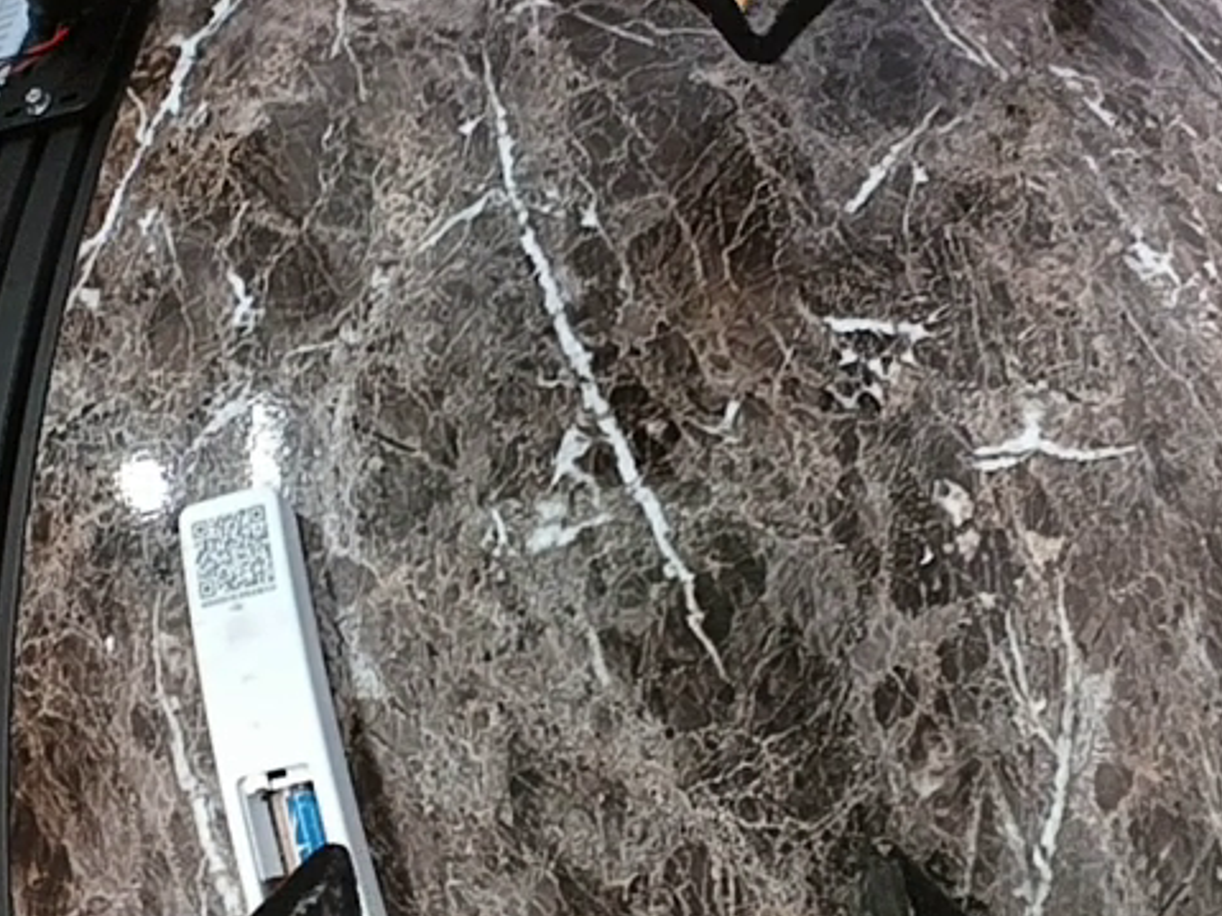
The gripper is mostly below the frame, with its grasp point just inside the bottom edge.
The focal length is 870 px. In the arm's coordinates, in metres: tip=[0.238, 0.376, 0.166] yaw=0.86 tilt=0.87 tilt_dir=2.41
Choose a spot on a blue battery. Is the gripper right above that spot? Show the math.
Blue battery: at (304, 807)
Going straight down, the gripper lands at: (589, 847)
Error right in the picture ≈ -0.080 m
Error up in the picture ≈ 0.007 m
Picture right, in the arm's axes = (cos(yaw), sin(yaw)) = (cos(0.86), sin(0.86)) = (0.652, 0.758)
Picture up, in the arm's axes = (-sin(yaw), cos(yaw)) = (-0.758, 0.652)
Move = error right * picture right + error up * picture up = -0.080 * (0.652, 0.758) + 0.007 * (-0.758, 0.652) = (-0.057, -0.056) m
New position = tip + move = (0.238, 0.376) + (-0.057, -0.056) = (0.181, 0.320) m
Length of the move = sqrt((-0.057)^2 + (-0.056)^2) = 0.080 m
Lined up (within 0.02 m)? 0.080 >= 0.02, so no
